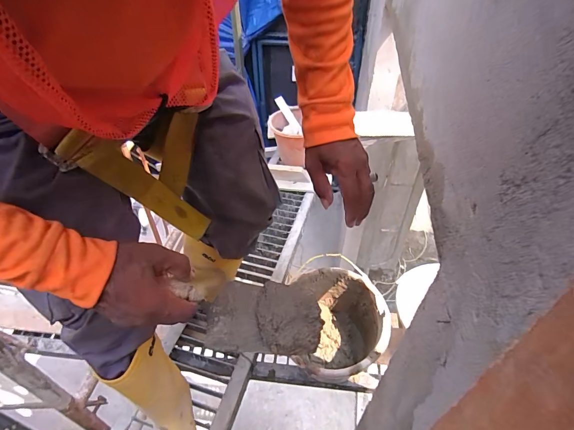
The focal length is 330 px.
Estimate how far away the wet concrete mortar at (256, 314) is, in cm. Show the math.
Opposite edges: (205, 315), (322, 320)
True size ≈ 14.5 cm
Size in pixels = √((322 - 205)² + (320 - 315)²) = 117 px
Distance = focal length · true size / size in pixels = 330 · 14.5 / 117 = 40.9 cm
